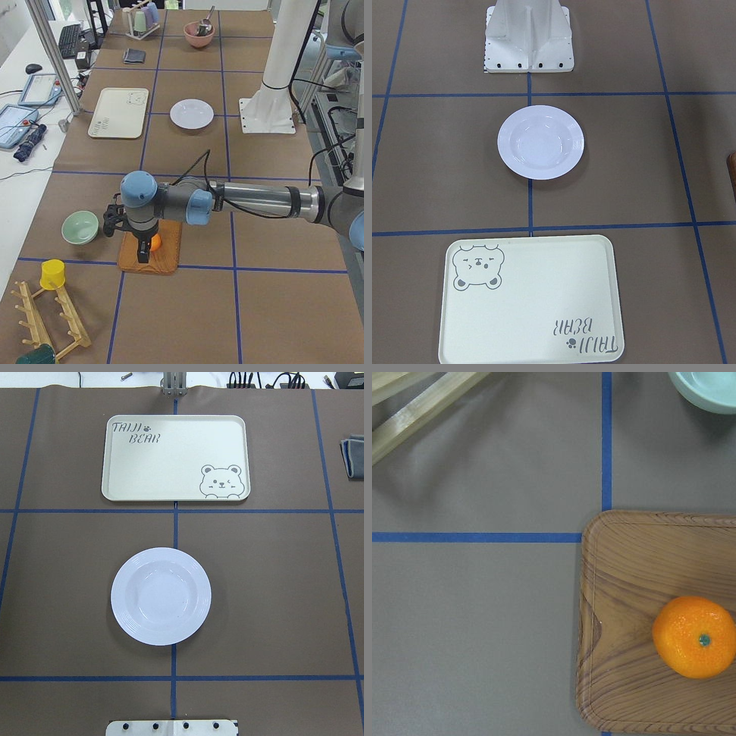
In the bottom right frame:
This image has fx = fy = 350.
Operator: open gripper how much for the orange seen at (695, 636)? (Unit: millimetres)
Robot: 73
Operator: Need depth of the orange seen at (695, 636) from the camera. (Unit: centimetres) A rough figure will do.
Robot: 30
